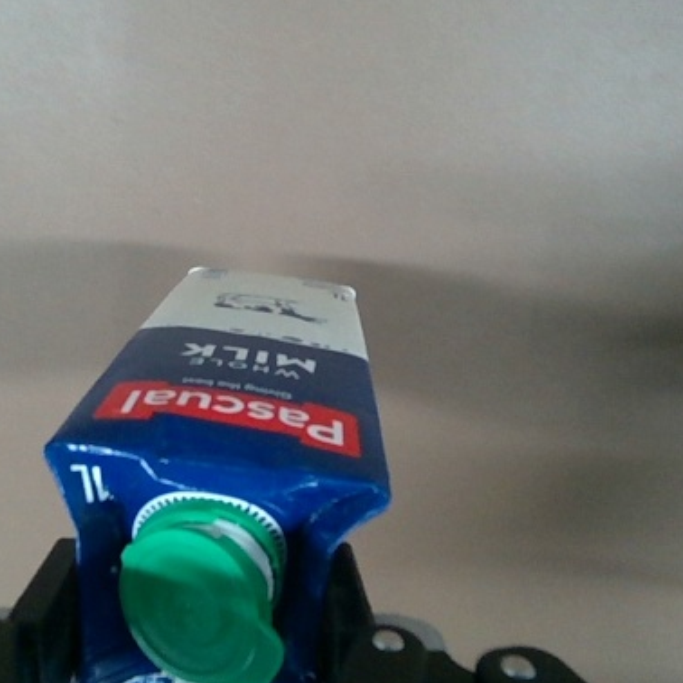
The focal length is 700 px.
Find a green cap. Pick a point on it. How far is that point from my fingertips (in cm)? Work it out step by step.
Where the fingertips would meet: pixel (202, 601), depth ≈ 16.4 cm
Green cap: pixel (201, 571), depth ≈ 12.6 cm
Ahead = object depth - fingertip depth = 12.6 - 16.4 = -3.8 cm
Right of the fingertips ≈ 0.2 cm
Down from the fingertips ≈ -2.0 cm
Straight-line distance = √(ahead² + right² + down²) = √((-3.8)² + 0.2² + (-2.0)²) = 4.3 cm
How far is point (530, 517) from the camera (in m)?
0.484
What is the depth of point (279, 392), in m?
0.166
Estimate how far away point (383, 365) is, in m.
0.454
